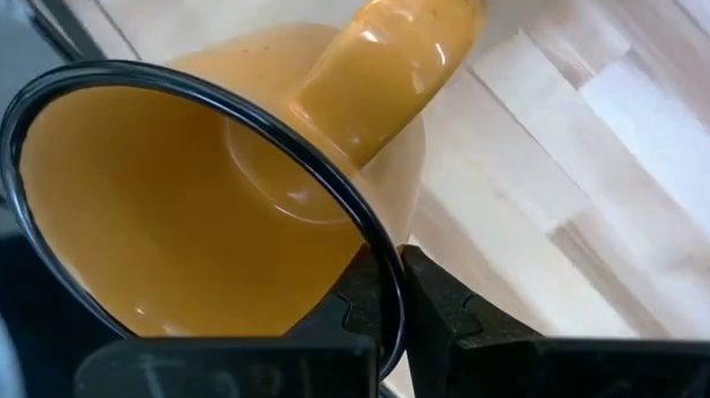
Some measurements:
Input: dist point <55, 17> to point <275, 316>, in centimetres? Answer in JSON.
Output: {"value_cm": 44.1}
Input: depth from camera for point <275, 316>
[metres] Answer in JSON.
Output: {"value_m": 0.158}
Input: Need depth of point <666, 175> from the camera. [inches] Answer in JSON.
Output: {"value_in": 11.2}
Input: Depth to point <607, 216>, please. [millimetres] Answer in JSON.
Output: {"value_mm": 304}
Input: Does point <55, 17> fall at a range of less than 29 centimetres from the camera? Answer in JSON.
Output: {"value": false}
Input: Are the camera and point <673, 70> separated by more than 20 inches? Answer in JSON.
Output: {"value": false}
